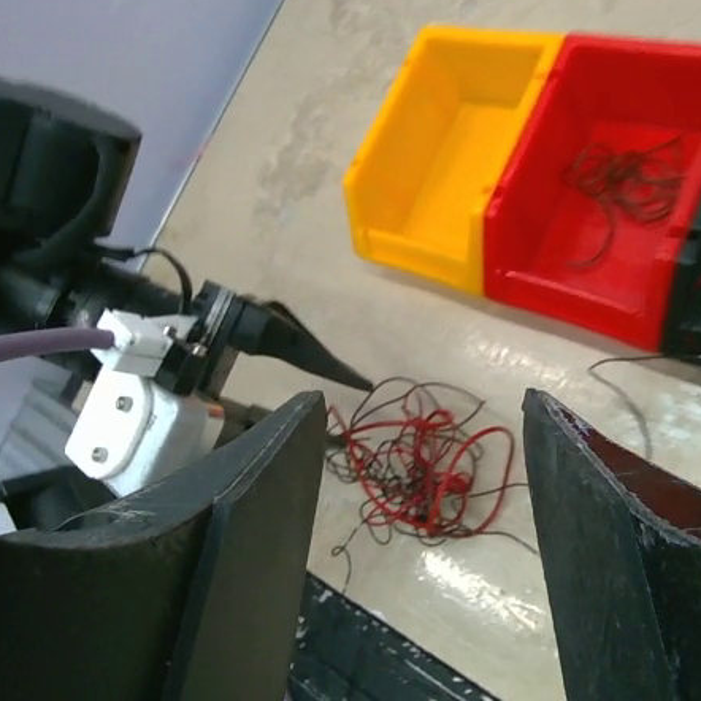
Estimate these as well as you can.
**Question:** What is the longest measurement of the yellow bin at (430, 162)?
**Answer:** 17.9 cm

